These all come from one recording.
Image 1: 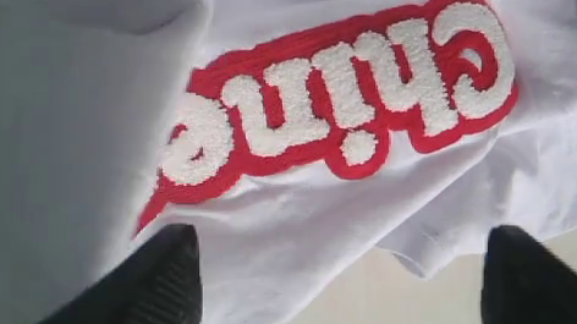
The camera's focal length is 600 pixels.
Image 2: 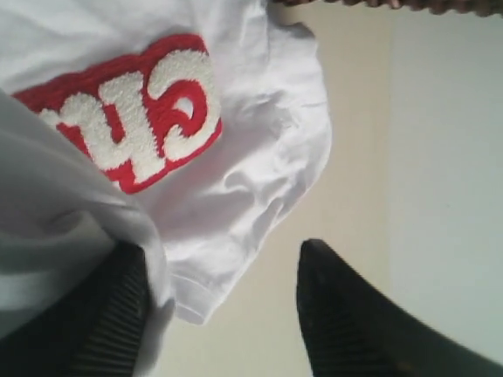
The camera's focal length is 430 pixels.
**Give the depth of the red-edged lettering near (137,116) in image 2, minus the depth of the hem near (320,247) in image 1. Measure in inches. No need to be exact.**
-3 inches

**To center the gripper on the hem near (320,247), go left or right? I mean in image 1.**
Left

